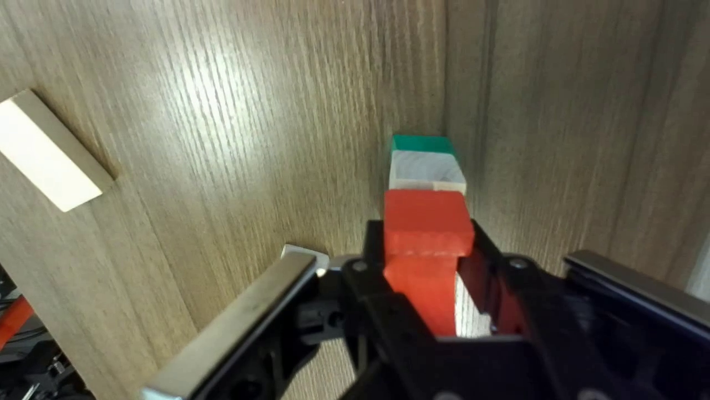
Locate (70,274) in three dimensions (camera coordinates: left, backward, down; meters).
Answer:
(0.185, -0.265, 0.048)

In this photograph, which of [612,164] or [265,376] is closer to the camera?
[265,376]

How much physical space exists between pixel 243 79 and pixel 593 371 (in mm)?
185

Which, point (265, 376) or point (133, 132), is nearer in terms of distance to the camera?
point (265, 376)

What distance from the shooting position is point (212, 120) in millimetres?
213

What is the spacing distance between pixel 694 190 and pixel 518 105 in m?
0.125

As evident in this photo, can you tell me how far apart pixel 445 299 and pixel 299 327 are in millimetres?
58

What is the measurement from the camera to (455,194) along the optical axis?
16.0 centimetres

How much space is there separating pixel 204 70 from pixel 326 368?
0.236m

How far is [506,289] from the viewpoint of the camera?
0.111 metres

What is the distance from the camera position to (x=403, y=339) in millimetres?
85

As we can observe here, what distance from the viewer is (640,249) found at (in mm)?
262

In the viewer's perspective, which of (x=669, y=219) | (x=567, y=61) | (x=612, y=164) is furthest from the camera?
(x=669, y=219)

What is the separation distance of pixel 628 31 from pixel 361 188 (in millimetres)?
151

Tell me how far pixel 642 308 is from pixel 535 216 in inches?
5.89

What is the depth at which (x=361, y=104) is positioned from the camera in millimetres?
209

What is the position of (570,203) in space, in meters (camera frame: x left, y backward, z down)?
(-0.128, -0.242, 0.001)

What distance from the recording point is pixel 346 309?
12.0cm

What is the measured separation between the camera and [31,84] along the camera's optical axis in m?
0.201

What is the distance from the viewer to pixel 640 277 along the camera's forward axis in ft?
0.374

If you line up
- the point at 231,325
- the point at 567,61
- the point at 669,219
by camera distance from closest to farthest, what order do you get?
the point at 231,325 < the point at 567,61 < the point at 669,219

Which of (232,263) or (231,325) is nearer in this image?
(231,325)

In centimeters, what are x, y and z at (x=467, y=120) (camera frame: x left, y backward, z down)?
(-5.9, -21.4, -4.2)
